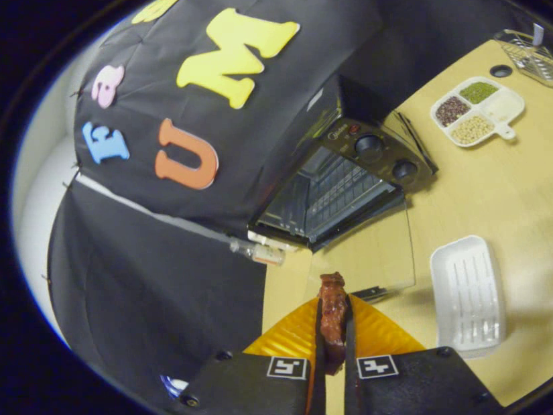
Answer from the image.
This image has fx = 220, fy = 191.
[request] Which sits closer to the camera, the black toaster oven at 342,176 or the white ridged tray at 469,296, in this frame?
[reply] the white ridged tray
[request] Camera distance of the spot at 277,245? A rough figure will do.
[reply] 24 inches
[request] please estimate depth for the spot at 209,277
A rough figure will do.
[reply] 32 inches
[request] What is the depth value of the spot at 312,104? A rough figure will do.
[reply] 14 inches
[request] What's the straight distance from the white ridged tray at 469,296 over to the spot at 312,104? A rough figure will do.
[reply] 17 inches
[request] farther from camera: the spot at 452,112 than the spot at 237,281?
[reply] no
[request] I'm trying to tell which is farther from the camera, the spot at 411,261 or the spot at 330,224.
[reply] the spot at 330,224
